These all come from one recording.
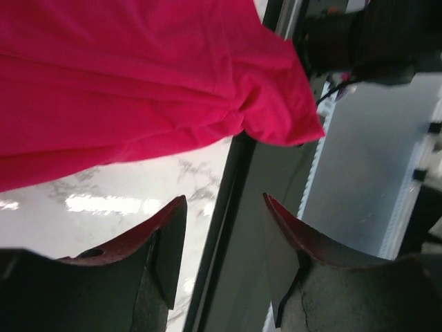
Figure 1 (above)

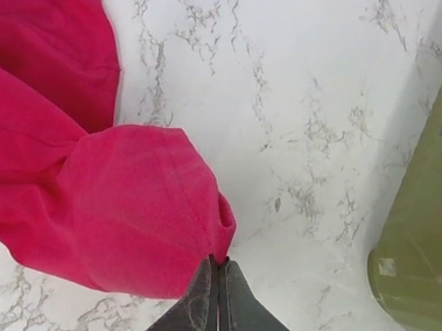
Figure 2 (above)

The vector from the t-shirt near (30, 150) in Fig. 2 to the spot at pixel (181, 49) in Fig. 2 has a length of 17 cm.
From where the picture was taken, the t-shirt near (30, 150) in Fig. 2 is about 35 cm away.
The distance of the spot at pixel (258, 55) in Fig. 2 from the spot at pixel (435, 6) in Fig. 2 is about 21 cm.
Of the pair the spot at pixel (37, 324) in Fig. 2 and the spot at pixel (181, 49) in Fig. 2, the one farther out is the spot at pixel (181, 49) in Fig. 2.
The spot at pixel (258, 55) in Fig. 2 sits 45 cm from the camera.
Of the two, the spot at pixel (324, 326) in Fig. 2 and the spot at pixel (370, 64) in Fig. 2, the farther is the spot at pixel (370, 64) in Fig. 2.
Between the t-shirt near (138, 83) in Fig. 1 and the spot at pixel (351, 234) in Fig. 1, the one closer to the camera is the t-shirt near (138, 83) in Fig. 1.
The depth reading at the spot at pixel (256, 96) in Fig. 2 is 45 cm.
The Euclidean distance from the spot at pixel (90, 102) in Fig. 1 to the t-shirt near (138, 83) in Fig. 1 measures 4 cm.
